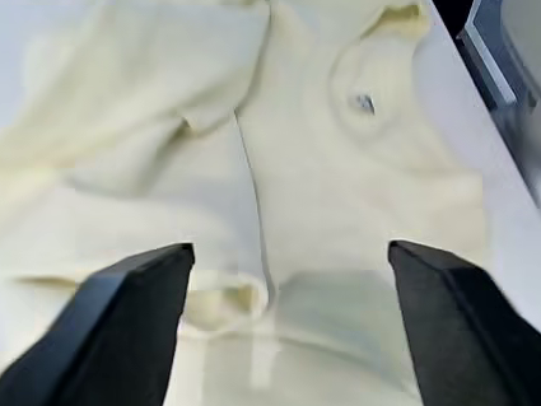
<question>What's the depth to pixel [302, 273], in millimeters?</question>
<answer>164 mm</answer>
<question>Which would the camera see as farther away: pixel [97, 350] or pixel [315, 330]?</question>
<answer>Pixel [315, 330]</answer>
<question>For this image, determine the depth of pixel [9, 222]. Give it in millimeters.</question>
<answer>192 mm</answer>
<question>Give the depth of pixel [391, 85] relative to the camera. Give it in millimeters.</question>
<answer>243 mm</answer>
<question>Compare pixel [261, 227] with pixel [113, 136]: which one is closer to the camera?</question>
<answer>Pixel [261, 227]</answer>
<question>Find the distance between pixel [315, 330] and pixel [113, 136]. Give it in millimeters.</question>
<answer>148 mm</answer>
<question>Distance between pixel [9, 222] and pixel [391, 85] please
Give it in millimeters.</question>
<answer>216 mm</answer>
